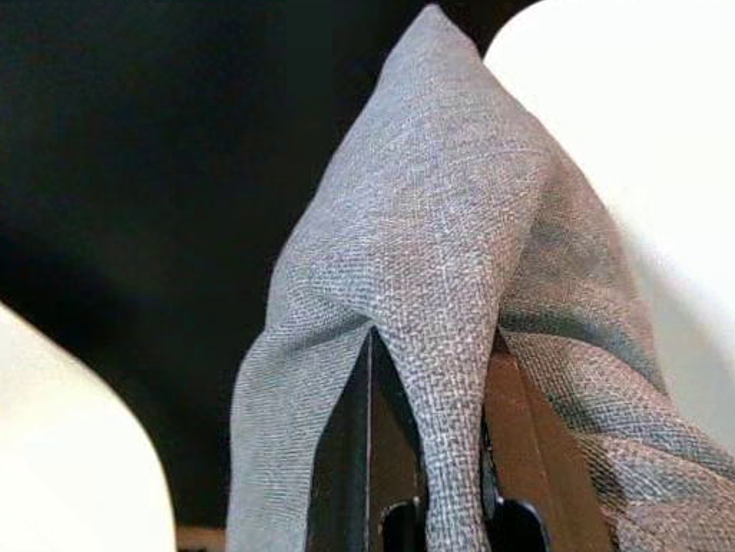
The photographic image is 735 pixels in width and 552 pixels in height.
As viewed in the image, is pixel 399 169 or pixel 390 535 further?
pixel 399 169

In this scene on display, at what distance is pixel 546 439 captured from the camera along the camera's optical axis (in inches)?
2.92

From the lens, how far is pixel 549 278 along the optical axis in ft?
0.437

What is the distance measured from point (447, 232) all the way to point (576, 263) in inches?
2.04

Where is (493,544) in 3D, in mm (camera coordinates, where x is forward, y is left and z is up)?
(67, -14, -31)

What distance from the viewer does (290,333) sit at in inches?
4.97

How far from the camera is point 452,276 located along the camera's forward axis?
0.300 ft

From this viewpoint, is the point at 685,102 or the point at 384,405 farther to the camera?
the point at 685,102

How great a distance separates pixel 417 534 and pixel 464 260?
0.143ft

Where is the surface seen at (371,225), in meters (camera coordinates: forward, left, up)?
(0.109, -0.001, 0.010)

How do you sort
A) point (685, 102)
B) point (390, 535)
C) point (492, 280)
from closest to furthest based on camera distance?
point (390, 535)
point (492, 280)
point (685, 102)

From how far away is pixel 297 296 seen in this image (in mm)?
121

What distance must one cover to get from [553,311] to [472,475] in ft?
0.215

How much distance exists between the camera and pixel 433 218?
0.352 ft

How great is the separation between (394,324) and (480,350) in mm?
13

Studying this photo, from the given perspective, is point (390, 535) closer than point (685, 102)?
Yes

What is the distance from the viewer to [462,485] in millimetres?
69

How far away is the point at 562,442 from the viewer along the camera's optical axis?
0.075m

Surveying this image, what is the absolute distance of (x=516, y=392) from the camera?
7.9 centimetres

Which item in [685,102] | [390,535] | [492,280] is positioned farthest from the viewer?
[685,102]

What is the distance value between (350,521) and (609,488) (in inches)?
1.60

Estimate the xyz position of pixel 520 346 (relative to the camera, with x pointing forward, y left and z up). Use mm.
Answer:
(113, -30, -14)
